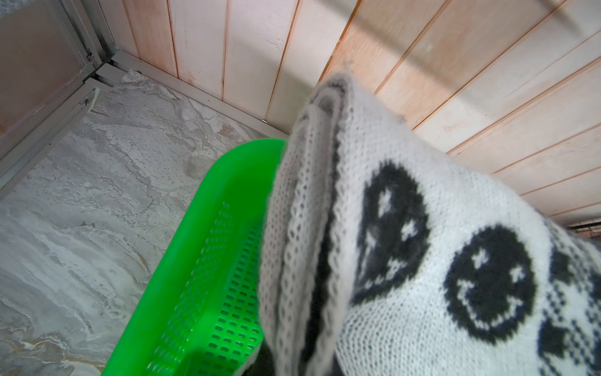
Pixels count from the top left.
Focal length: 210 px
depth diff the point at column 174, row 219 - the point at column 142, row 337 ... 11.2 cm.
the point at column 465, row 316 camera distance ... 11.4 cm.
depth at the point at column 308, row 74 ... 25.5 cm.
the point at column 142, row 337 to the point at column 465, row 316 straight line ... 17.7 cm.
nearer item, the point at column 201, row 138 vs the point at column 95, row 337 ... The point at column 95, row 337.
the point at column 316, row 337 z-depth ... 5.7 cm.
the point at column 201, row 138 to the point at column 95, row 337 dist ... 20.7 cm.
